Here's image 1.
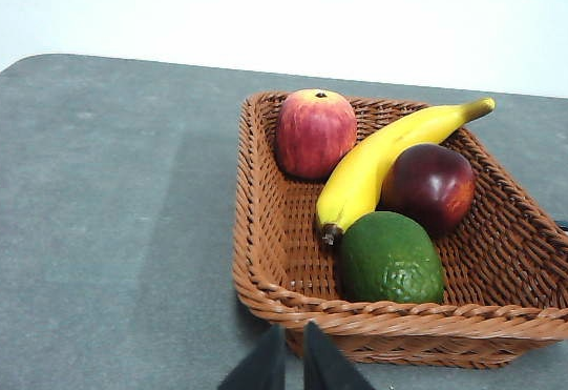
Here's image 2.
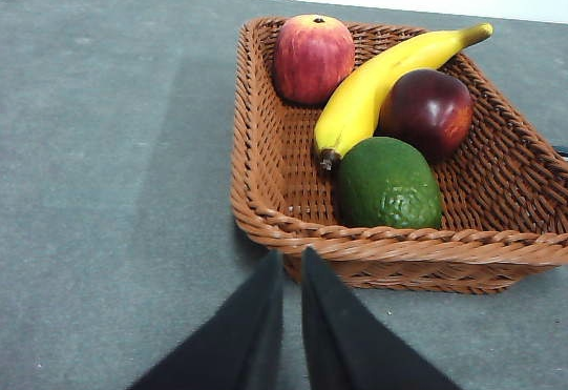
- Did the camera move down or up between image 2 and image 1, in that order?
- up
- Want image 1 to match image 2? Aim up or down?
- down
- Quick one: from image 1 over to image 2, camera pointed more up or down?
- down
